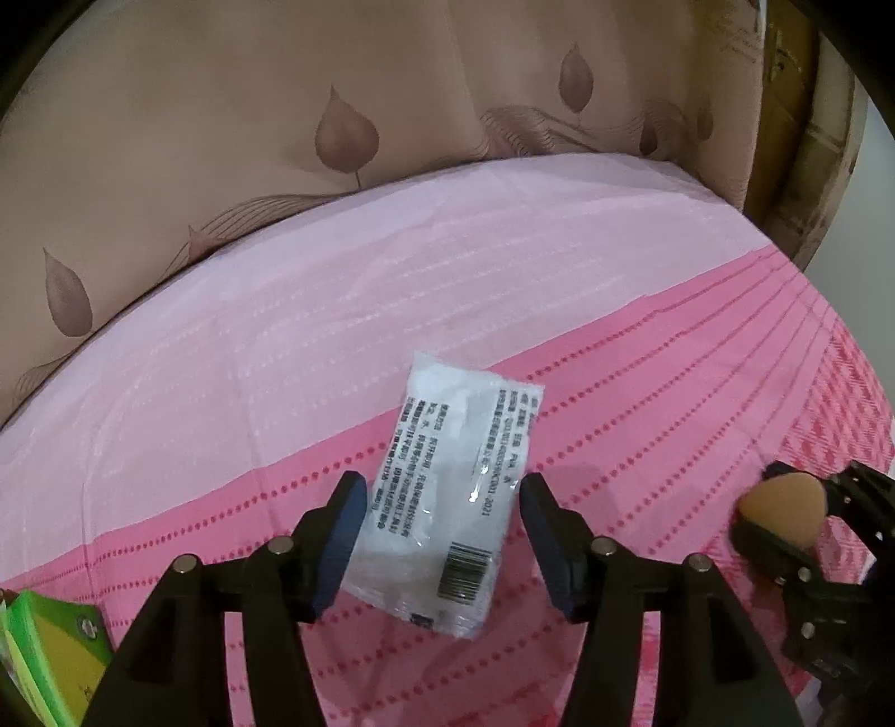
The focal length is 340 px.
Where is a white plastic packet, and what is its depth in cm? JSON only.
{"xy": [430, 541], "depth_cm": 10.8}
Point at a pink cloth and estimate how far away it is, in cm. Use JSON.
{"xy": [672, 397], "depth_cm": 15.1}
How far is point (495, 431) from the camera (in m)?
0.128
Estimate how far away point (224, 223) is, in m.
0.215
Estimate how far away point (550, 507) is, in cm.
9.3
